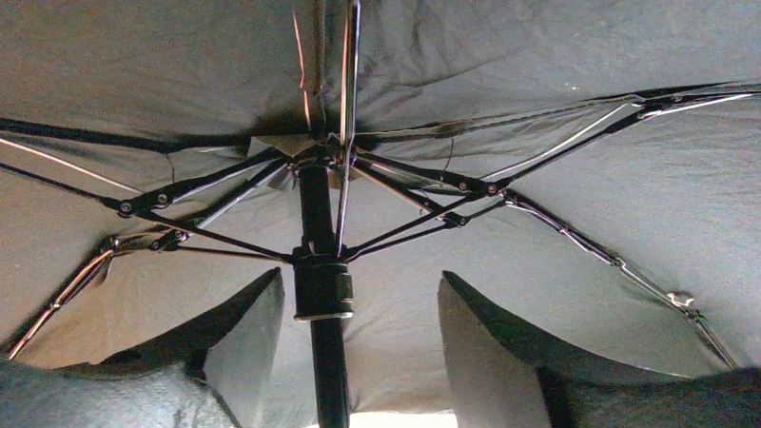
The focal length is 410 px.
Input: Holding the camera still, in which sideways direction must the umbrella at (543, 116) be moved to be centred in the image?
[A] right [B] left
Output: B
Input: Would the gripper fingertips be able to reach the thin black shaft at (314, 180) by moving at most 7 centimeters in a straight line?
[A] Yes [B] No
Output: A
